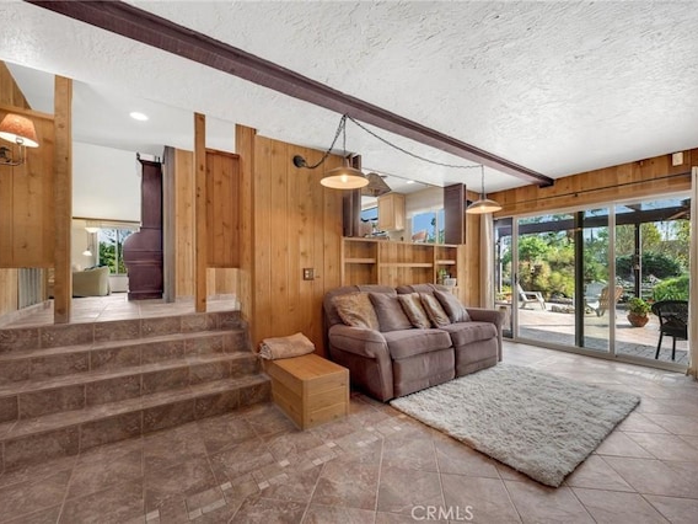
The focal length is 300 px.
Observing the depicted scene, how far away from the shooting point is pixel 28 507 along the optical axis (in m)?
1.57

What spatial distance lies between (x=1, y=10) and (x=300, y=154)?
2307 millimetres

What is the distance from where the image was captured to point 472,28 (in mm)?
1807

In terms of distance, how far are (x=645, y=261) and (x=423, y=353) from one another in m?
3.43

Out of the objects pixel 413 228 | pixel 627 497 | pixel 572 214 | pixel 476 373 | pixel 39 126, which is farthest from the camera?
pixel 413 228

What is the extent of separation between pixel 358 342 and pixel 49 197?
296cm

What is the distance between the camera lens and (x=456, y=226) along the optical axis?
16.8ft

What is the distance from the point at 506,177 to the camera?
187 inches

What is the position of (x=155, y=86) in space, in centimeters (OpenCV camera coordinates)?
(-152, -137, 239)

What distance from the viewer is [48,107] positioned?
3178 millimetres

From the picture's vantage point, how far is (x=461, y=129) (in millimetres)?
3142

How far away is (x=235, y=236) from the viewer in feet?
11.1

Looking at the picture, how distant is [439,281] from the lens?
5052mm

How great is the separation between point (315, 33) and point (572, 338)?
17.4ft

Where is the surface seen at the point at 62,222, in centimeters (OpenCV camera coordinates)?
(-245, -34, 260)

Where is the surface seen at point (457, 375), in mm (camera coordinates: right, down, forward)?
(1217, 1271, 3391)

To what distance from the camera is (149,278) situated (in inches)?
182

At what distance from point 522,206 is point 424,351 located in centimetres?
354

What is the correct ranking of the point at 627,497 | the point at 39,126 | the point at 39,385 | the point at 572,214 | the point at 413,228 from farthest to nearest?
the point at 413,228 > the point at 572,214 > the point at 39,126 > the point at 39,385 > the point at 627,497

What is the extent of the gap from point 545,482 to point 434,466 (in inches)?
24.1

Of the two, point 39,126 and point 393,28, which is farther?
point 39,126

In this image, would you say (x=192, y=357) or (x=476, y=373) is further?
(x=476, y=373)

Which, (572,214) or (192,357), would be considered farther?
(572,214)
